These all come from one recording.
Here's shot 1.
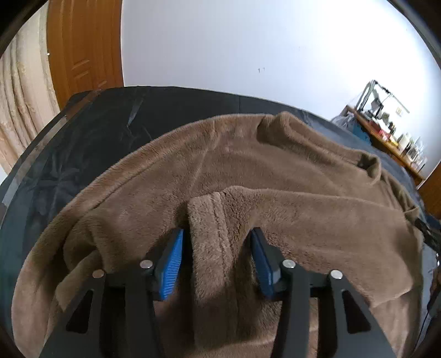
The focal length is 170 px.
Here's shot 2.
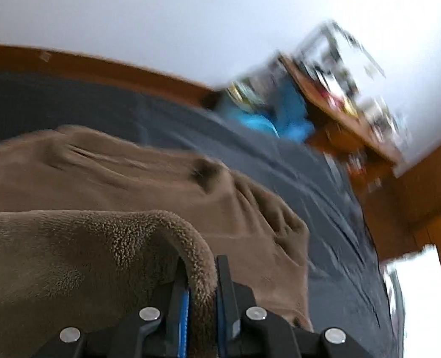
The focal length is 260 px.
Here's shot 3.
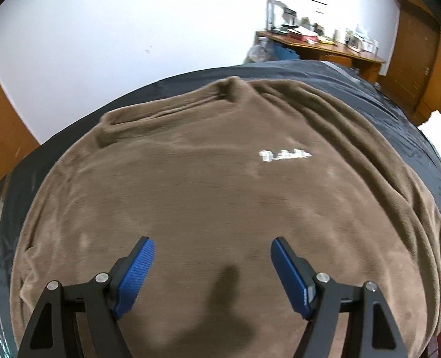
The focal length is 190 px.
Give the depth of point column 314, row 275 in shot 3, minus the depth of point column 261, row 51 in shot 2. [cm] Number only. -153.9
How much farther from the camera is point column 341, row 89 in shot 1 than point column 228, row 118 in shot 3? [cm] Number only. 81.5
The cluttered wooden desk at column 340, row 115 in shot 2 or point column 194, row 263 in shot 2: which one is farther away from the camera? cluttered wooden desk at column 340, row 115 in shot 2
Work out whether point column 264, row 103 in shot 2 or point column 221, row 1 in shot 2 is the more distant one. point column 264, row 103 in shot 2
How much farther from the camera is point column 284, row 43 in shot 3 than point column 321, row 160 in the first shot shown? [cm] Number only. 99.1
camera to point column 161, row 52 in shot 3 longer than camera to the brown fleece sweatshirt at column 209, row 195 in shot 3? yes
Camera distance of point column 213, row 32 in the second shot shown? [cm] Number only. 142.5
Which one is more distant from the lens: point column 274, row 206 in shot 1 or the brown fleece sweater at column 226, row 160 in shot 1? brown fleece sweater at column 226, row 160 in shot 1
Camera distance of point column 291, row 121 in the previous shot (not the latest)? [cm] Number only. 162.2
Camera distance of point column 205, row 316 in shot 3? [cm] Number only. 12.7
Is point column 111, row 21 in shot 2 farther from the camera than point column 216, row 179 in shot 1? yes
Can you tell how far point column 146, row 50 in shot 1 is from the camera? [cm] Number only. 105.5
